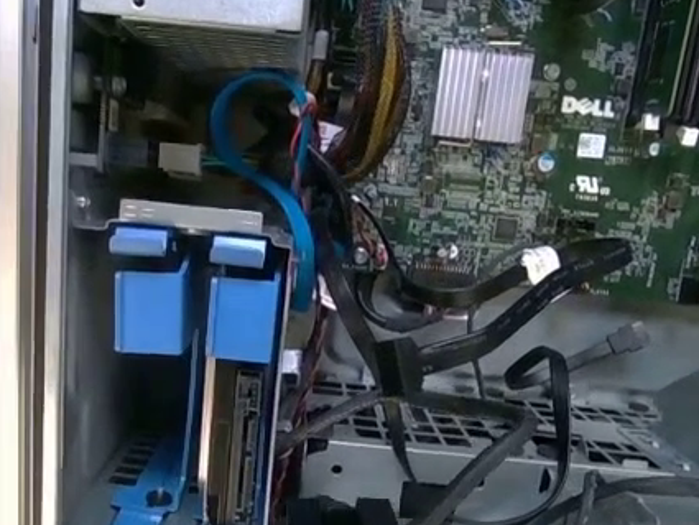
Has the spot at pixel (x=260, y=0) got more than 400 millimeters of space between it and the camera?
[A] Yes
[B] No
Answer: B
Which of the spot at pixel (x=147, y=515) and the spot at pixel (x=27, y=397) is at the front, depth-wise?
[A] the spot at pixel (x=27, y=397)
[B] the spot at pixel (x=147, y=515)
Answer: B
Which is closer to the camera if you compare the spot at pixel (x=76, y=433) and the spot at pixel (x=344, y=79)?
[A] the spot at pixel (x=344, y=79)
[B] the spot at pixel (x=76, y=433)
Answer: B
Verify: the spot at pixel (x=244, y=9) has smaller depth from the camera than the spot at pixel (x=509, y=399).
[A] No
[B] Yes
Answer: B
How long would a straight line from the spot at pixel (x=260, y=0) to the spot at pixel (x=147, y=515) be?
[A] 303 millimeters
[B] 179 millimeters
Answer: B
